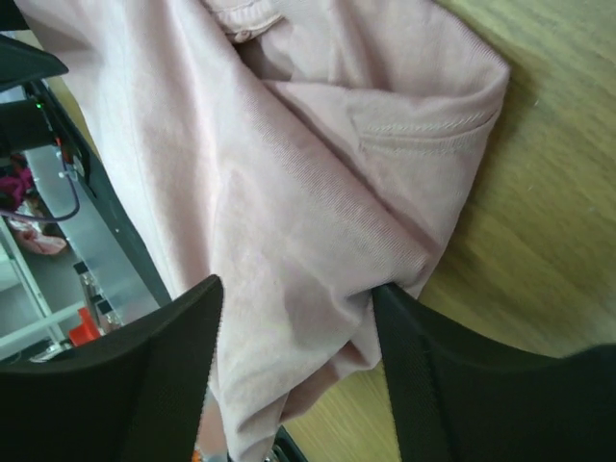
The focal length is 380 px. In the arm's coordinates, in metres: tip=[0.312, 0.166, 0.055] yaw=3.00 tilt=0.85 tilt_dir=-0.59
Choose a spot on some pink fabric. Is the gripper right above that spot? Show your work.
Pink fabric: at (295, 163)
Spot straight below the gripper: (303, 277)
Error right in the picture ≈ -0.008 m
Error up in the picture ≈ 0.044 m
Picture right, in the arm's axes = (cos(yaw), sin(yaw)) = (cos(3.00), sin(3.00)) = (-0.990, 0.141)
Picture up, in the arm's axes = (-sin(yaw), cos(yaw)) = (-0.141, -0.990)
Move = error right × picture right + error up × picture up = -0.008 × (-0.990, 0.141) + 0.044 × (-0.141, -0.990) = (0.002, -0.045) m
Target = tip + move = (0.312, 0.166) + (0.002, -0.045) = (0.314, 0.121) m
Length of the move = √(0.002² + (-0.045)²) = 0.045 m
Lined up (within 0.02 m)? 0.045 ≥ 0.02, so no
